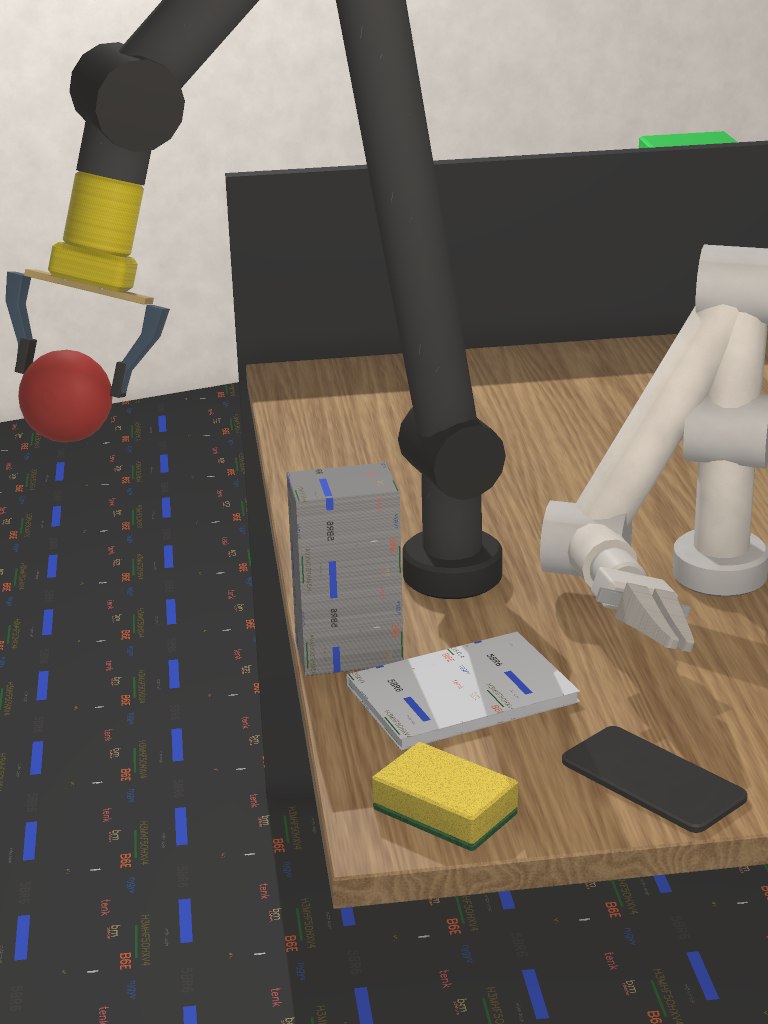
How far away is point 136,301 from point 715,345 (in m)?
0.550

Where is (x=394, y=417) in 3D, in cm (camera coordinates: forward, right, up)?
(220.1, 1.3, 11.6)

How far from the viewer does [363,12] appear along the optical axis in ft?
4.985

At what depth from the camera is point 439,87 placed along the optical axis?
410.9 centimetres

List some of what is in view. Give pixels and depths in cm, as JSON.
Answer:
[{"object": "sponge", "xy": [445, 795], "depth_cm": 142.0}, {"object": "book", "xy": [461, 689], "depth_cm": 160.3}]

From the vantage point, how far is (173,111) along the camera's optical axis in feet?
4.941

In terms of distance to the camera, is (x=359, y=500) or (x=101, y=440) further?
(x=101, y=440)

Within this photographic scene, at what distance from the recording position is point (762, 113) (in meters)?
4.463

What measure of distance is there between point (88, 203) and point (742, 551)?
72.1 cm

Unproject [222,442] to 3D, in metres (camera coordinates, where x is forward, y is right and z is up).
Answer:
(3.896, -0.351, 0.151)

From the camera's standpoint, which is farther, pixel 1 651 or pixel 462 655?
pixel 1 651

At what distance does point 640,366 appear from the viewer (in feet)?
7.654

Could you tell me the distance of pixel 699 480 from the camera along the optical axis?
1.755 m

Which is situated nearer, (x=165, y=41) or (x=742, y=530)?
(x=165, y=41)

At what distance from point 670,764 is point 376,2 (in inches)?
27.06

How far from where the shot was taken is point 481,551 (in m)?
1.794

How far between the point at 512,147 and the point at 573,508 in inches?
104.16

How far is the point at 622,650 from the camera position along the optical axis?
1.680m
